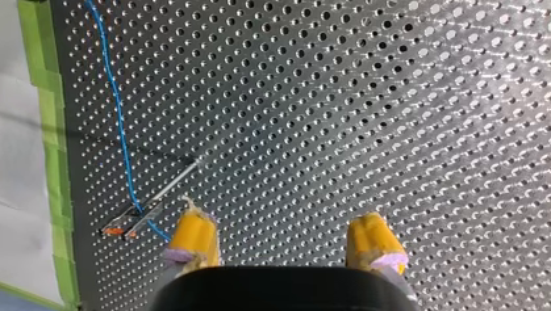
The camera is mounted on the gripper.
- I'm trying to tell which is farther from the camera, the spot at (13, 256) or the spot at (117, 96).
= spot at (13, 256)
- I'm trying to tell which is farther from the camera, the spot at (474, 50) or the post seen at (158, 194).
= post seen at (158, 194)
- I'm trying to tell which is farther from the camera, the spot at (220, 164) or the spot at (261, 21).
= spot at (220, 164)
- Depth reading at the spot at (416, 85) (cm)? A rough figure will do. Leave out the unit.
= 40
- I want to know how far the spot at (300, 103) is from the camera. Use cm. A rough figure will do. Leave out the unit.
= 44
